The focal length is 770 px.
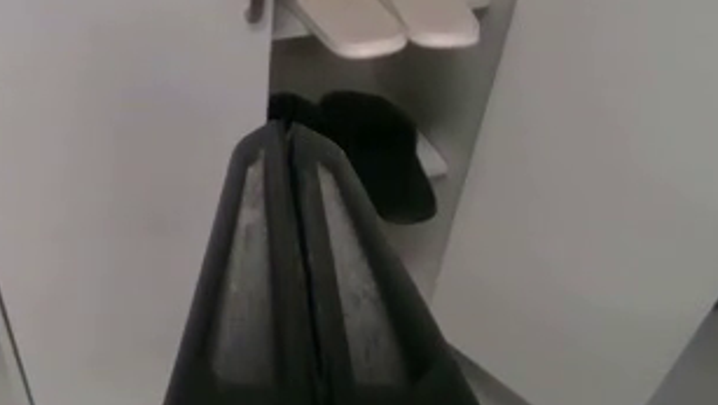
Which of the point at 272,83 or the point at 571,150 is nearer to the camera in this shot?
the point at 571,150

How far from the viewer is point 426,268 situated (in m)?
0.88

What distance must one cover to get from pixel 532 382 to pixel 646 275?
8.29 inches

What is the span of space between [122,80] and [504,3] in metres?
0.34

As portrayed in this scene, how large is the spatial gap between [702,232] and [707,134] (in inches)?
3.20

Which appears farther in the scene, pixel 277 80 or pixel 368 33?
pixel 277 80

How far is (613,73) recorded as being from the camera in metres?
0.61

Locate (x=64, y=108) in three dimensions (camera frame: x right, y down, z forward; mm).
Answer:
(-198, -63, 487)

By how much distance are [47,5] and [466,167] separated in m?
0.46

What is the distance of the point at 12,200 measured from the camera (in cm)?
51.6

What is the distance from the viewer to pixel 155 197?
0.58 metres

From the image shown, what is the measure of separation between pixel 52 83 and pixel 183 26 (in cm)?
9.4

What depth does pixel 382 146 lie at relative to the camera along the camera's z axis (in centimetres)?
80.5

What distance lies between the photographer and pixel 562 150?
2.216 feet

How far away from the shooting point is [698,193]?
0.62 metres

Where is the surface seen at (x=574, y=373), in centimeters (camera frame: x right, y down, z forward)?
(20.0, 16.4, 78.7)

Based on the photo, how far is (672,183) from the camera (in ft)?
2.05

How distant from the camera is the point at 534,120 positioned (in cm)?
68.1

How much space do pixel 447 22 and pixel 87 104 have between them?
0.28 metres

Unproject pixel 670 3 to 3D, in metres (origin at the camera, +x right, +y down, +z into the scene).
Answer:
(0.207, -0.136, 0.562)
